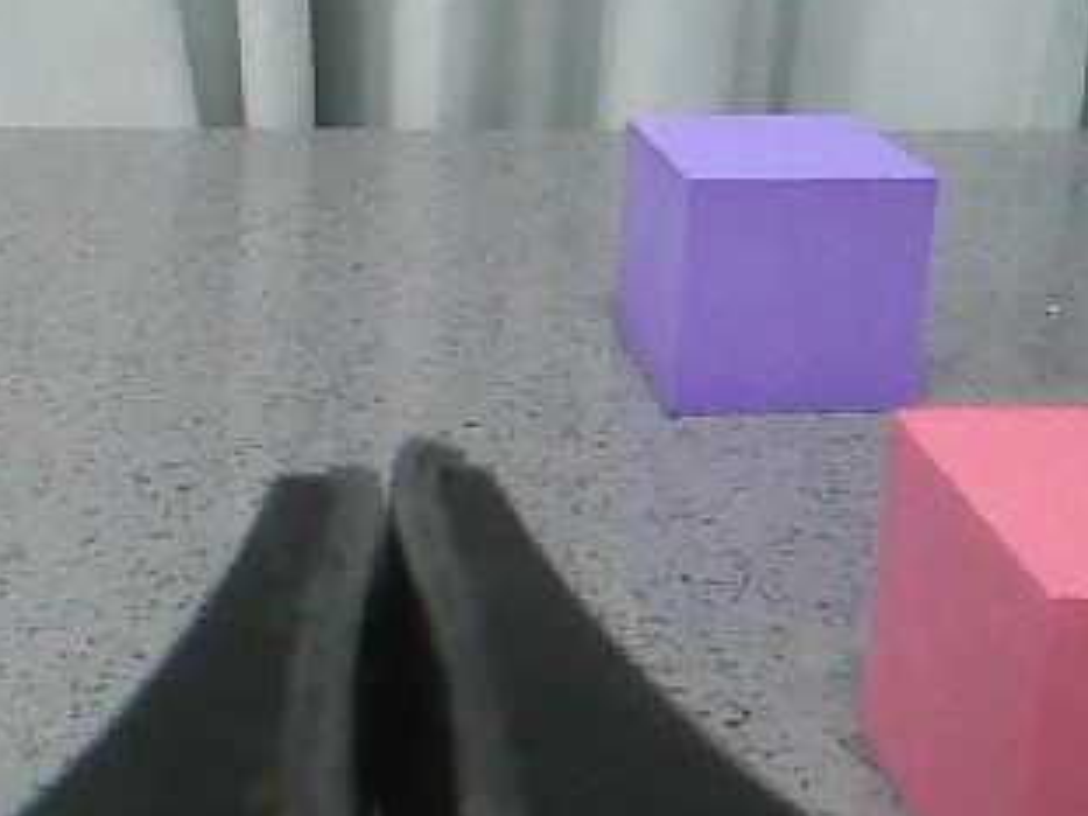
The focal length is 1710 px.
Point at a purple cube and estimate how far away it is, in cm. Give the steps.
Position in the image: (774, 229)
Endpoints: (620, 264), (928, 264)
Apparent span = 928 - 620 = 308 px
True span ≈ 7.9 cm
Depth = focal length * true span / apparent span = 1710 * 7.9 / 308 = 43.9 cm
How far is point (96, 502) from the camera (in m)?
0.367
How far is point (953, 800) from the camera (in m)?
0.254
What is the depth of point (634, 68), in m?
0.682
